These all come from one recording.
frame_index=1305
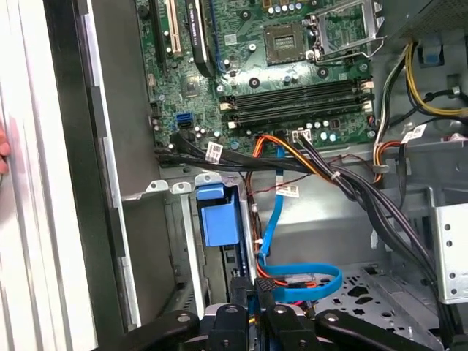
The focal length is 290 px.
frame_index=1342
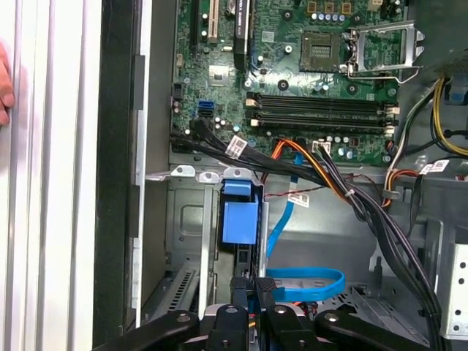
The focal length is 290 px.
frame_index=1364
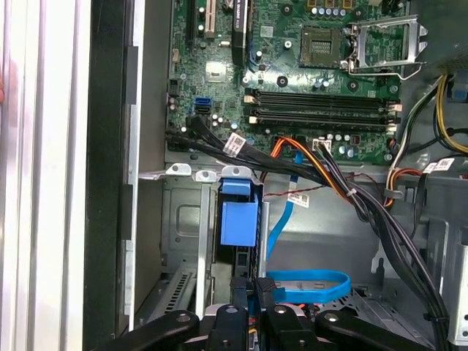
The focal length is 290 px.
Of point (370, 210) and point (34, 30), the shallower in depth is point (370, 210).
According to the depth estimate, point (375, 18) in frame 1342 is 31.0 centimeters from the camera.
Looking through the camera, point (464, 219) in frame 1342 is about 21.4 centimeters away.
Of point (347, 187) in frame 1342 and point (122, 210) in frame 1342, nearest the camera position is point (122, 210) in frame 1342.
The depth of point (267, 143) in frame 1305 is 29.5 centimeters.
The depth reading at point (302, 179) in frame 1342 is 28.2 centimeters.
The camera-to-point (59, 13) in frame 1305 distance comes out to 17.2 centimeters.
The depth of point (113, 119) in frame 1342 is 16.6 centimeters.
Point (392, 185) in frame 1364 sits 29.1 centimeters from the camera.
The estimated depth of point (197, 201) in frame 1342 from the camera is 33.9 centimeters.
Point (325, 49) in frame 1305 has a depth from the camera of 30.7 centimeters.
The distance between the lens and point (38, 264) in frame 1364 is 34.2 centimeters.
